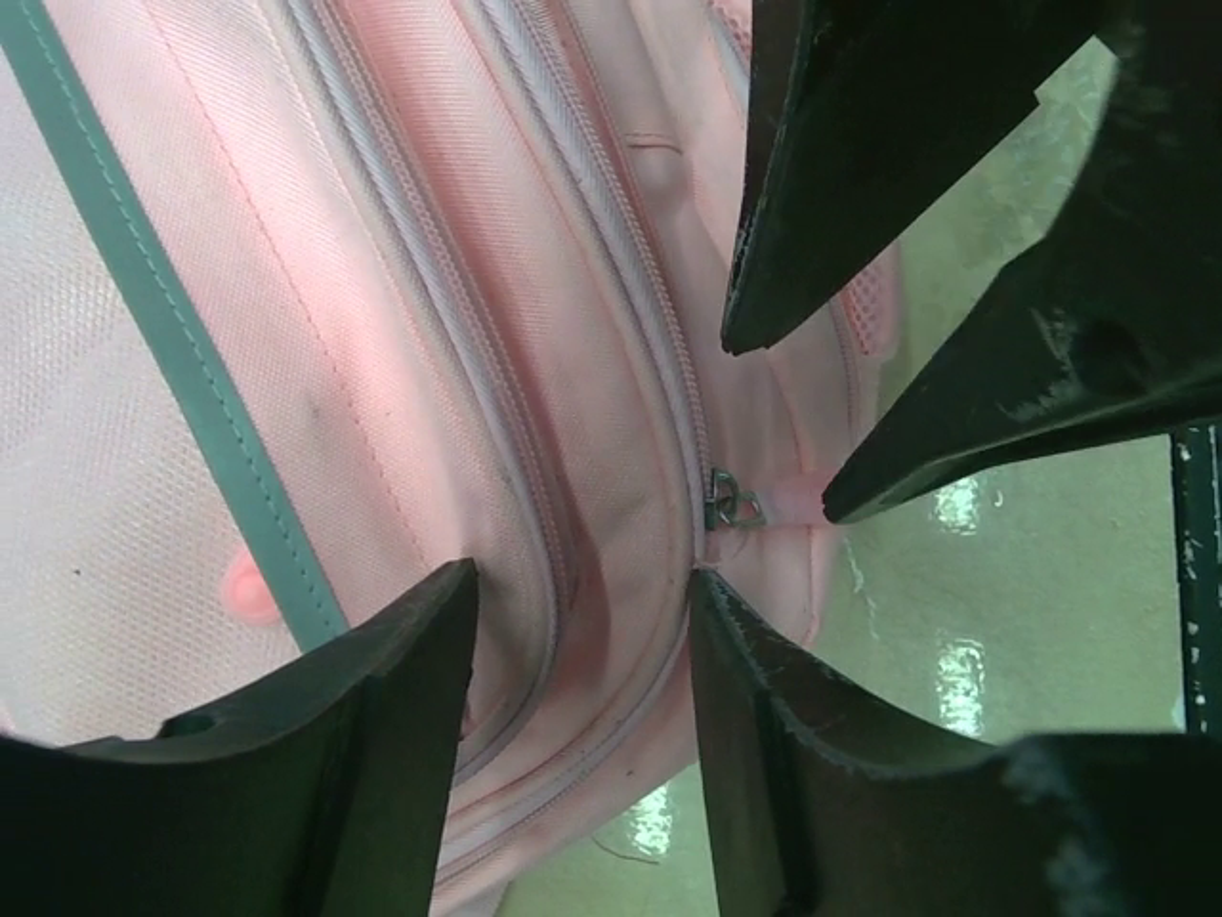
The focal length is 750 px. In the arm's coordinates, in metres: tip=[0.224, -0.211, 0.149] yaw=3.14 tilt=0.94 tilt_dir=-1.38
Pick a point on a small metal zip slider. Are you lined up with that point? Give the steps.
Small metal zip slider: at (732, 507)
Going straight down, the gripper lands at: (582, 587)
Gap right in the image ≈ 0.028 m
Gap up in the image ≈ 0.016 m
Image right, in the arm's axes = (cos(yaw), sin(yaw)) = (cos(3.14), sin(3.14)) = (-1.000, 0.002)
Image up, in the arm's axes = (-sin(yaw), cos(yaw)) = (-0.002, -1.000)
Move = gap right × image right + gap up × image up = 0.028 × (-1.000, 0.002) + 0.016 × (-0.002, -1.000) = (-0.028, -0.016) m
Target = tip + move = (0.224, -0.211) + (-0.028, -0.016) = (0.196, -0.227) m
Distance to move = √((-0.028)² + (-0.016)²) = 0.032 m
Lined up (within 0.02 m)? 0.032 ≥ 0.02, so no
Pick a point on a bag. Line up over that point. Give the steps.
Bag: at (417, 239)
Going straight down, the gripper lands at: (582, 587)
Gap right in the image ≈ -0.021 m
Gap up in the image ≈ 0.062 m
Image right, in the arm's axes = (cos(yaw), sin(yaw)) = (cos(3.14), sin(3.14)) = (-1.000, 0.002)
Image up, in the arm's axes = (-sin(yaw), cos(yaw)) = (-0.002, -1.000)
Move = gap right × image right + gap up × image up = -0.021 × (-1.000, 0.002) + 0.062 × (-0.002, -1.000) = (0.021, -0.062) m
Target = tip + move = (0.224, -0.211) + (0.021, -0.062) = (0.245, -0.273) m
Distance to move = √(0.021² + (-0.062)²) = 0.065 m
Lined up before moving (within 0.02 m)? 0.065 ≥ 0.02, so no
